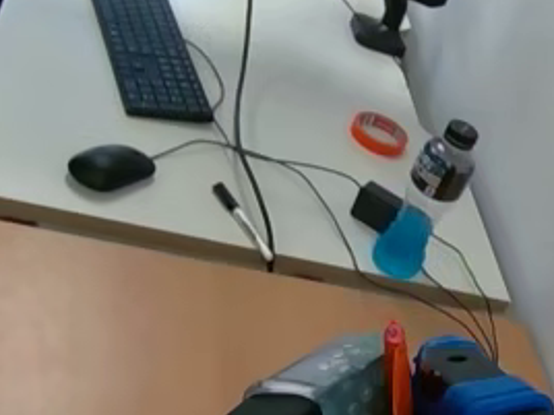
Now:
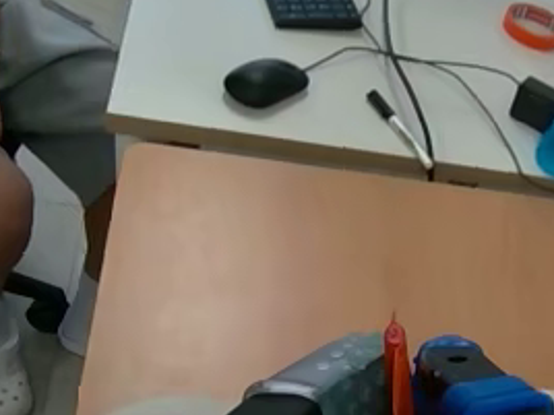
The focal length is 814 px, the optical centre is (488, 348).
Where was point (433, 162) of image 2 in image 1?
[273, 254]
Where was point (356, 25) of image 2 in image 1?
[207, 119]
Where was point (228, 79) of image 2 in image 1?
[72, 161]
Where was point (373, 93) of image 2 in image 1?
[219, 186]
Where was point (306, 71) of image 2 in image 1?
[154, 159]
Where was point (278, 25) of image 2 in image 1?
[128, 113]
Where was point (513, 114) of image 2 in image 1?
[354, 214]
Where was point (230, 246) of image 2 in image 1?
[62, 324]
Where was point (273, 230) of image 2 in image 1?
[108, 310]
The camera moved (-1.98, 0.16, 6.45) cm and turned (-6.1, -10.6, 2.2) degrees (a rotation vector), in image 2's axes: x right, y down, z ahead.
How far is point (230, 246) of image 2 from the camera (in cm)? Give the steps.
Same point in image 1: (62, 324)
Lens distortion: small
Corrected for the turn = (62, 324) rotated by (6.1, 10.6, -2.2) degrees = (234, 254)
Shift in y = 254 − 246 = 8 px, too small to triangulate
Estimated depth ≈ 77.4 cm
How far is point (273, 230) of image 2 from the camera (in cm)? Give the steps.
Same point in image 1: (108, 310)
Lens distortion: small
Corrected for the turn = (108, 310) rotated by (6.1, 10.6, -2.2) degrees = (273, 239)
Shift in y = 239 − 230 = 9 px, too small to triangulate
Estimated depth ≈ 80.4 cm
